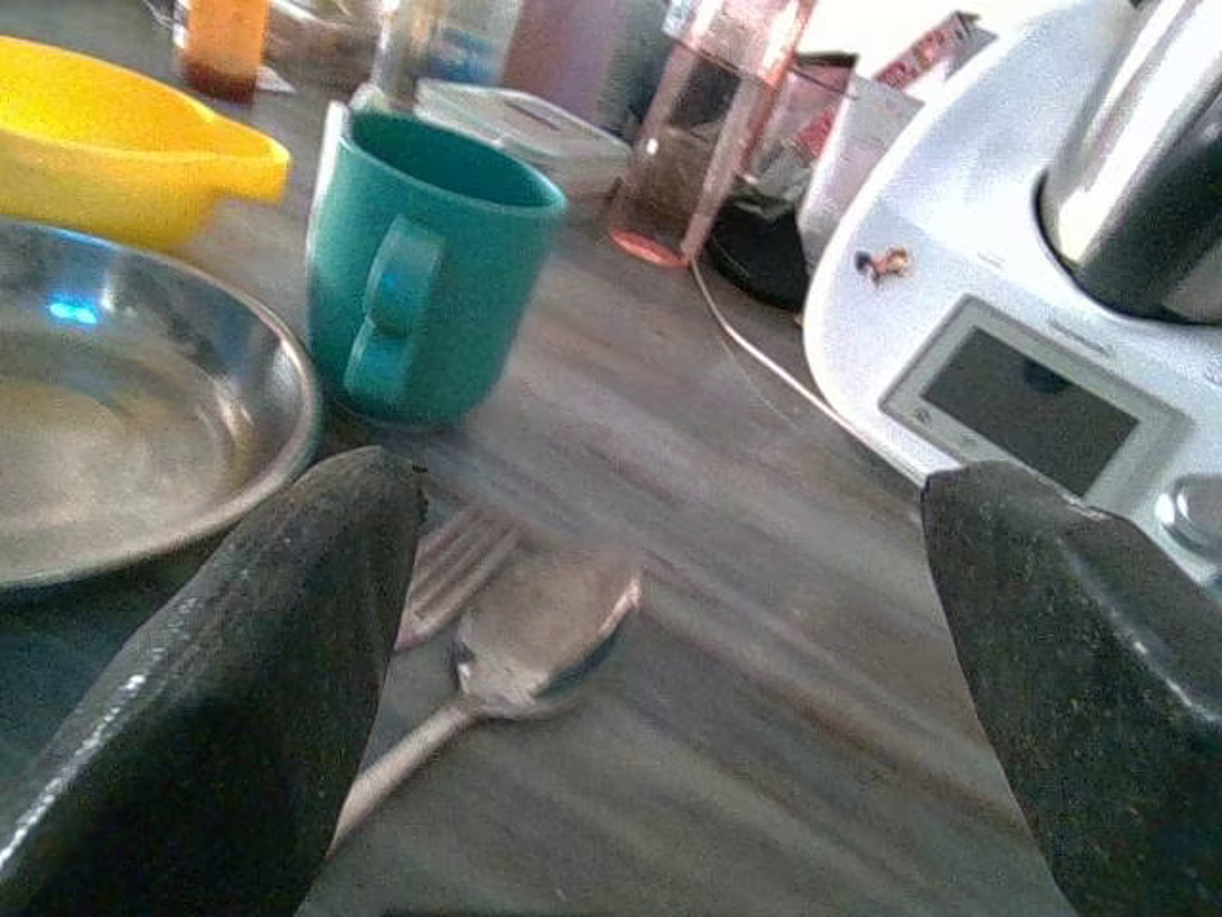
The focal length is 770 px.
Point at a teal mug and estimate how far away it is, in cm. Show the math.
Location: (430, 224)
Endpoints: (308, 238), (521, 312)
Apparent size = sqrt((521 - 308)^2 + (312 - 238)^2) = 225 px
Physical size ≈ 7.3 cm
Depth = focal length * physical size / apparent size = 770 * 7.3 / 225 = 25.0 cm
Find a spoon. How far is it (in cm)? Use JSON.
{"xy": [541, 625], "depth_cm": 22.4}
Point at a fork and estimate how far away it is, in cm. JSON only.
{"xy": [461, 554], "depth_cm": 24.4}
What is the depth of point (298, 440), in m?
0.21
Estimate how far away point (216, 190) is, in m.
0.29
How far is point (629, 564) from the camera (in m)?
0.27
